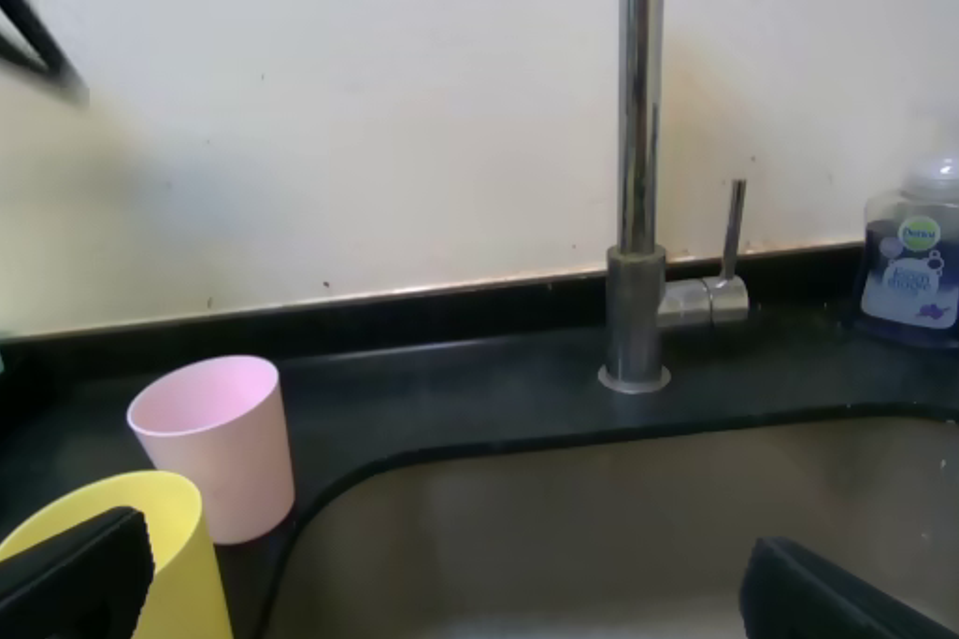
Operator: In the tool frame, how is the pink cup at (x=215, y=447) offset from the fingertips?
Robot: 113 mm to the left, 106 mm down and 160 mm forward.
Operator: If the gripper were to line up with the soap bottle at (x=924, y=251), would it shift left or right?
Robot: Right.
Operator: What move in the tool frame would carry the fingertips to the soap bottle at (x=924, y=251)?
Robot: 300 mm to the right, 57 mm down and 305 mm forward.
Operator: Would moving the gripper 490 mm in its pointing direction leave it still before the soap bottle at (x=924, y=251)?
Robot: No.
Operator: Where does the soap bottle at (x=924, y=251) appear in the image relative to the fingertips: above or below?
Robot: Above.
